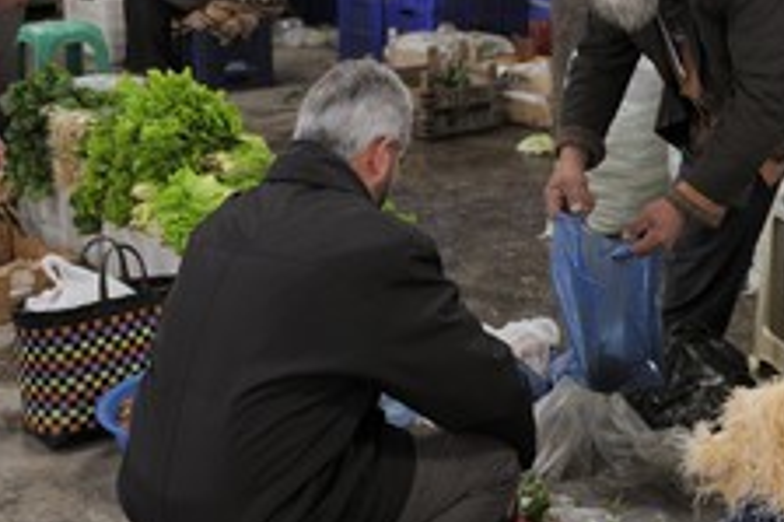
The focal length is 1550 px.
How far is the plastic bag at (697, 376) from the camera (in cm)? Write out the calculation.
Opposite edges: (643, 420), (732, 342)
Real size ≈ 27.9 cm
Size in the image = √((732 - 643)² + (420 - 342)²) = 118 px
Depth = focal length · real size / size in the image = 1550 · 27.9 / 118 = 366.5 cm
